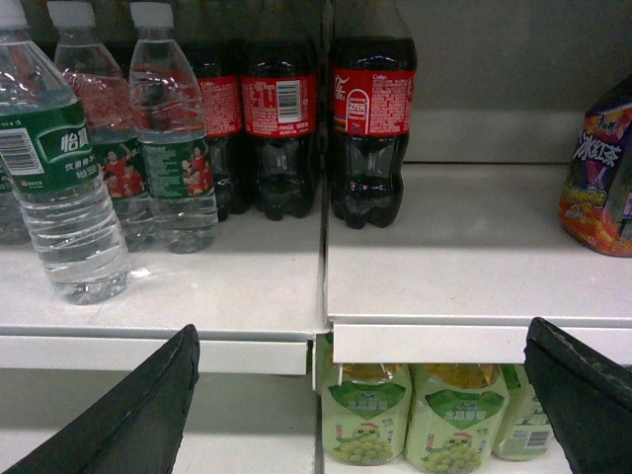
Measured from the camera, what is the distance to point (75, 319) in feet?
1.022

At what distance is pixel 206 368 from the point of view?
0.320 m

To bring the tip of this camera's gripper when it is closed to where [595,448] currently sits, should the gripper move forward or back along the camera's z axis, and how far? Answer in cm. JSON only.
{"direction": "back", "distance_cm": 2.4}

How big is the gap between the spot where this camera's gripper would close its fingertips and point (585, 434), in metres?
0.052

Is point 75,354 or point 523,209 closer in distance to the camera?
point 75,354

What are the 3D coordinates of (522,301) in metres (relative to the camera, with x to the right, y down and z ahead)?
(0.162, 0.045, 0.319)

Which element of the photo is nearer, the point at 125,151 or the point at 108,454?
the point at 108,454

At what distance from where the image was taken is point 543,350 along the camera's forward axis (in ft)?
0.298

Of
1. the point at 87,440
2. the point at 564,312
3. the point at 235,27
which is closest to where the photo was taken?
the point at 87,440

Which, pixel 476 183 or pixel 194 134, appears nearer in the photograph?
pixel 194 134

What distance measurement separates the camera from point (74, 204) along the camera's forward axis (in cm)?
29.2

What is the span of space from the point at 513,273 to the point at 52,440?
0.360 metres

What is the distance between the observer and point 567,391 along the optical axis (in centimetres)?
8.3

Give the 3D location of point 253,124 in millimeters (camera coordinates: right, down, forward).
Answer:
(-73, -126, 407)

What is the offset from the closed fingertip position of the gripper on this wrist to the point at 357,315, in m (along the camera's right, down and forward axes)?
(0.018, 0.031, 0.203)

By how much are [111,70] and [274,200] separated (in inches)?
7.77

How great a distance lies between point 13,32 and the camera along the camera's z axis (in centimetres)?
25.5

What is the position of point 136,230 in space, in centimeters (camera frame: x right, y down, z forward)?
(-19.0, -1.6, 39.9)

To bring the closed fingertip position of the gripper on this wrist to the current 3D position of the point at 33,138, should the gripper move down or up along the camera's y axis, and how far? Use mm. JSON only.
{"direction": "up", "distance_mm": 94}

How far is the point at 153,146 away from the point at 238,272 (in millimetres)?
135

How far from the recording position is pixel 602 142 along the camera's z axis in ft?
1.182

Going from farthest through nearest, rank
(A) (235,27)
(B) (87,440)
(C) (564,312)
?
(A) (235,27)
(C) (564,312)
(B) (87,440)

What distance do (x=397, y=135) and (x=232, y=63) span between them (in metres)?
0.180

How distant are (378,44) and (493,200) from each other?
0.245 metres

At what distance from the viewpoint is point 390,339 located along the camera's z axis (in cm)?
30.4

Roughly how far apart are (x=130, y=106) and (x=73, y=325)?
19.1cm

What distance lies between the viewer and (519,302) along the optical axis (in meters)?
0.318
